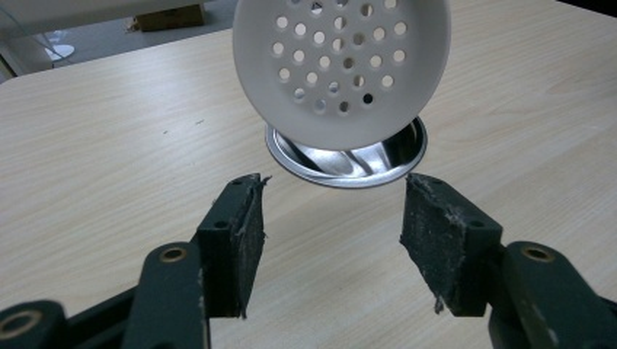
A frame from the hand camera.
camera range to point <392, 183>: 25.7 cm
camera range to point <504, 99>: 34.0 cm
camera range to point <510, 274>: 6.3 cm
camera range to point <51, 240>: 22.6 cm
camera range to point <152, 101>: 35.9 cm
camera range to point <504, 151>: 28.1 cm
